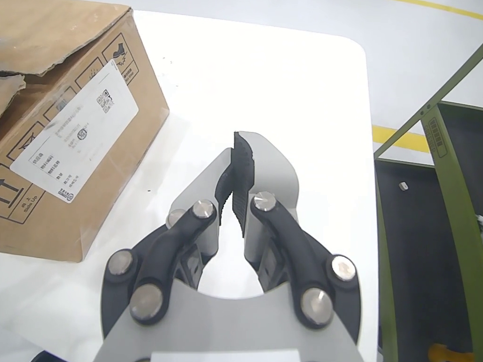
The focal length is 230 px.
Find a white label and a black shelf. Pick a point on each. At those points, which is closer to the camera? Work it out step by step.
White label: pixel (77, 130), depth ~ 20.1 cm
Black shelf: pixel (462, 202), depth ~ 43.5 cm
Depths: 20.1 < 43.5
Closer to the camera: white label
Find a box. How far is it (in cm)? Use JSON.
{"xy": [62, 108], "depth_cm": 18.2}
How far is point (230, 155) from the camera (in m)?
0.118
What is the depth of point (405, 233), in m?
0.737
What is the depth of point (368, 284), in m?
0.235
